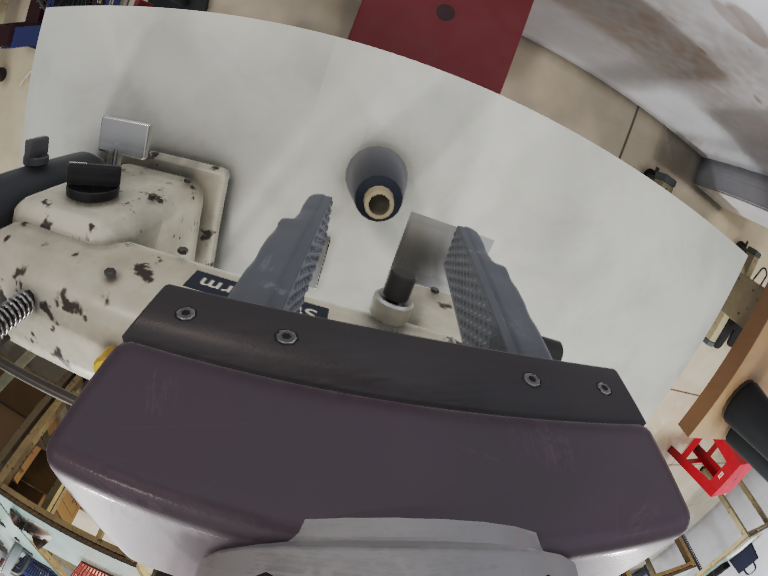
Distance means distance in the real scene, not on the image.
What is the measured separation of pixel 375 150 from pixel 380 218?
0.113 m

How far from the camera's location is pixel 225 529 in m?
0.037

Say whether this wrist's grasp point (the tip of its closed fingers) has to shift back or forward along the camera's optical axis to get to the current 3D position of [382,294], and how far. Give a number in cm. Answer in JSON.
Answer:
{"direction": "forward", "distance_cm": 6.5}

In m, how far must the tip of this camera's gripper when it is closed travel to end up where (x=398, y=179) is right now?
0.111

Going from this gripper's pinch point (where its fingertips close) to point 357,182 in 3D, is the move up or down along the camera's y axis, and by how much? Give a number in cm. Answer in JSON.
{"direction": "up", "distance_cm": 5.1}

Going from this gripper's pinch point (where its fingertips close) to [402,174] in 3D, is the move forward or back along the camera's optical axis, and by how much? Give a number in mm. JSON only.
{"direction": "forward", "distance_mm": 126}

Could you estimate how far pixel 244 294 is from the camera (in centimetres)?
9.4

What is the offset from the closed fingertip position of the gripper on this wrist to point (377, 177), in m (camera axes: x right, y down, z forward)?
(-0.008, -0.052, 0.079)

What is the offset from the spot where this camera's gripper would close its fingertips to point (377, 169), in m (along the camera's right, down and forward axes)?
(-0.008, -0.062, 0.093)

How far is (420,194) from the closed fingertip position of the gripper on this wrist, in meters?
0.218

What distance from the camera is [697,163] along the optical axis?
1047 mm

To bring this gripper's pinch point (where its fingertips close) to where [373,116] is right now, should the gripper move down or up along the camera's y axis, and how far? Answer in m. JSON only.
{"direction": "up", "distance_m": 0.143}

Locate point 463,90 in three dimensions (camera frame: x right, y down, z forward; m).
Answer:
(0.080, -0.198, 0.340)

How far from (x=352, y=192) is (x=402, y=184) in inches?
1.55

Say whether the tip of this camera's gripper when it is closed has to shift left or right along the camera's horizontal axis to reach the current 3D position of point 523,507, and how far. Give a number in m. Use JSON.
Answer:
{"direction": "right", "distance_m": 0.017}

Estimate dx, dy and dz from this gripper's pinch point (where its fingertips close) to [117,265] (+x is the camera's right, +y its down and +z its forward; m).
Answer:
(-0.168, 0.013, 0.011)

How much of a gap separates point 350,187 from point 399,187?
0.056 metres

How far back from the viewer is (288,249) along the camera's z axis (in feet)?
0.390

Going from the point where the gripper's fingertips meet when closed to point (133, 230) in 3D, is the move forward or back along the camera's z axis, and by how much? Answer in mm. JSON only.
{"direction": "forward", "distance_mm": 52}

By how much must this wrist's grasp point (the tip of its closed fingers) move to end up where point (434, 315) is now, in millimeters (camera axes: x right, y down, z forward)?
(36, 48, 106)
